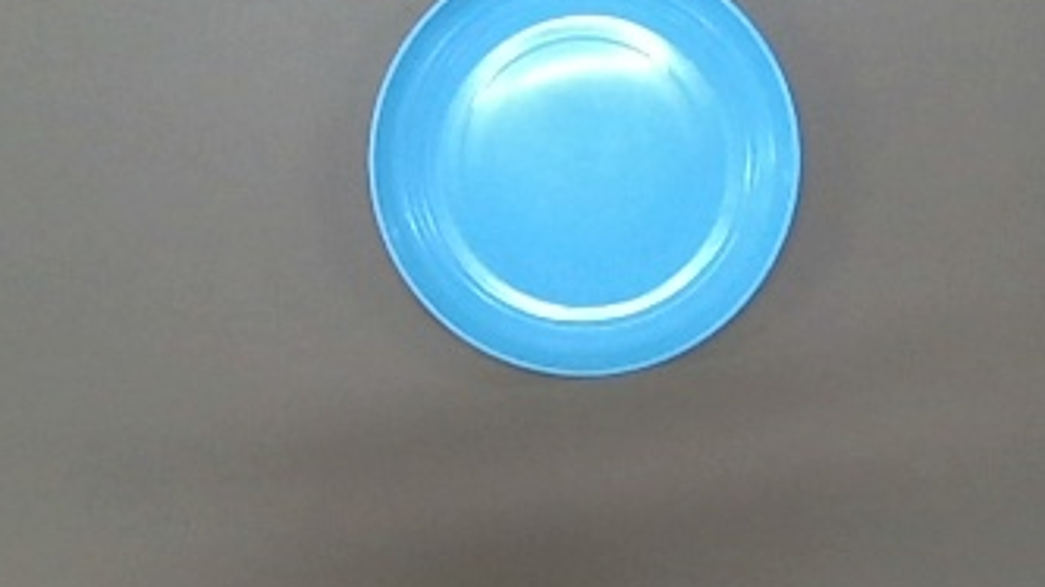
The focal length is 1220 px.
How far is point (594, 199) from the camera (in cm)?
57.8
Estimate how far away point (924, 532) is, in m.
0.61
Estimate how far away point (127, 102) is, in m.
0.58
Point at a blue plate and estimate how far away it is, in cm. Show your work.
Position in the image: (588, 130)
Opposite edges: (433, 8), (735, 310)
Apparent span = √((735 − 433)² + (310 − 8)²) = 427 px
Actual span ≈ 19.7 cm
Distance = focal length × actual span ÷ apparent span = 1220 × 19.7 ÷ 427 = 56.3 cm
